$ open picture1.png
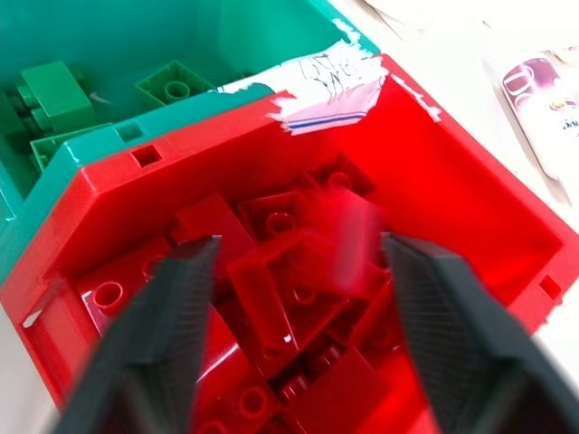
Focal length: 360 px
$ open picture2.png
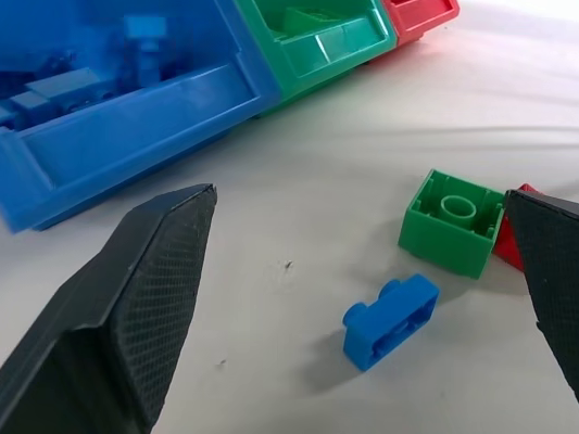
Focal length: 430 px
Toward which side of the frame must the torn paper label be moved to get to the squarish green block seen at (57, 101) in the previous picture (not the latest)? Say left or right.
Left.
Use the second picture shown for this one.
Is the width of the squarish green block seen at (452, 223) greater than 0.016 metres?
Yes.
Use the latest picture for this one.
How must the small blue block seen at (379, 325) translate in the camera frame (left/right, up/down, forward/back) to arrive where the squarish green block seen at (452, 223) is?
Right 0.033 metres / up 0.027 metres / forward 0.039 metres.
